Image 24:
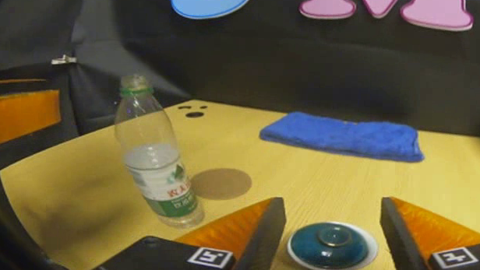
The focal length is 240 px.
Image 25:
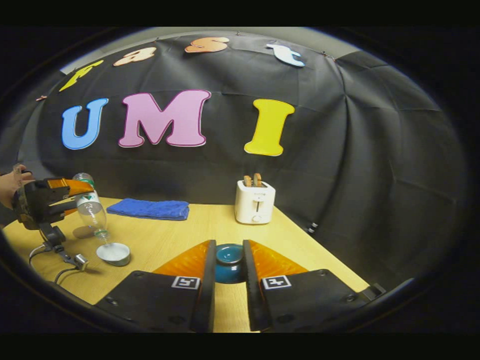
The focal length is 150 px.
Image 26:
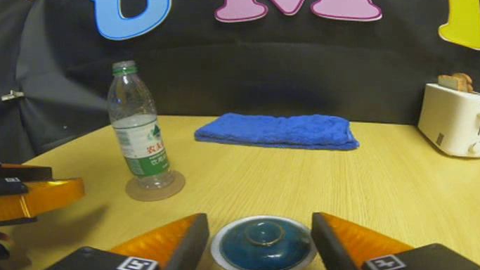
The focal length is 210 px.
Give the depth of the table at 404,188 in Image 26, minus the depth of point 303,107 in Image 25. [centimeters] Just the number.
-29.7
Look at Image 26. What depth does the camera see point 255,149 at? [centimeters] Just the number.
39.0
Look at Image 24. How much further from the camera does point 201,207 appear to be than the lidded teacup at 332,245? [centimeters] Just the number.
11.4
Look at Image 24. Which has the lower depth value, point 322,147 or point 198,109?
point 322,147
